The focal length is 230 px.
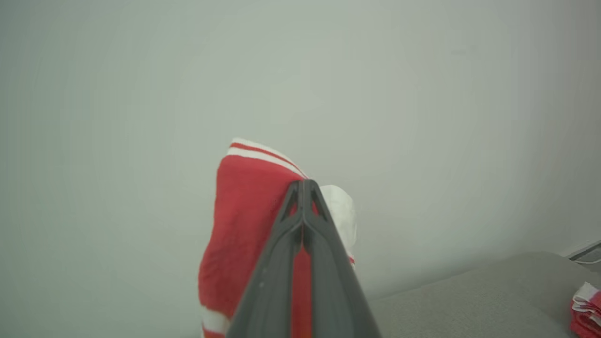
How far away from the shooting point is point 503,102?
481 mm

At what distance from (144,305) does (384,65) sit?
67.4 centimetres

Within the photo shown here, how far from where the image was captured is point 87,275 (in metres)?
0.41

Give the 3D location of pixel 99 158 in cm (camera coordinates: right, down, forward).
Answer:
(-33.0, -3.0, 36.0)

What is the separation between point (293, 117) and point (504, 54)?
466 millimetres

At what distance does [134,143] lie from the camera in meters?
0.36

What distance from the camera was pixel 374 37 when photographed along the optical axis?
1.286 ft

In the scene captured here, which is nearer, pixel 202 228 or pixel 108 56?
pixel 108 56

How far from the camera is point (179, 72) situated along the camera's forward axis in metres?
0.35

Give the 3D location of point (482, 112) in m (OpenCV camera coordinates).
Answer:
(0.400, -0.141, 0.479)

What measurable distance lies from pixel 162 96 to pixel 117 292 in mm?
396

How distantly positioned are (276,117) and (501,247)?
2.454ft

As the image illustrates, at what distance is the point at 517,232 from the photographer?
63.1 cm

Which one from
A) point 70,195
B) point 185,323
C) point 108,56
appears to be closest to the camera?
point 108,56

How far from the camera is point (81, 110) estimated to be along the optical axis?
337 mm

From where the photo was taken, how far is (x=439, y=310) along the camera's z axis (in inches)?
16.23

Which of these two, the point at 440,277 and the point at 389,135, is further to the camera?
the point at 440,277

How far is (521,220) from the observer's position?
2.032 ft

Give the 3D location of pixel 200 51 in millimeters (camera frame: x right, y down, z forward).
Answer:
(-158, -200, 352)

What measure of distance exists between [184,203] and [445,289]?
21.64 inches

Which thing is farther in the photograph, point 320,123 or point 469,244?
point 469,244

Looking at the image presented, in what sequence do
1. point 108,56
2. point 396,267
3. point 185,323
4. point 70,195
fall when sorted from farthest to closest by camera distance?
point 396,267
point 185,323
point 70,195
point 108,56

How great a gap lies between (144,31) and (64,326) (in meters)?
0.60
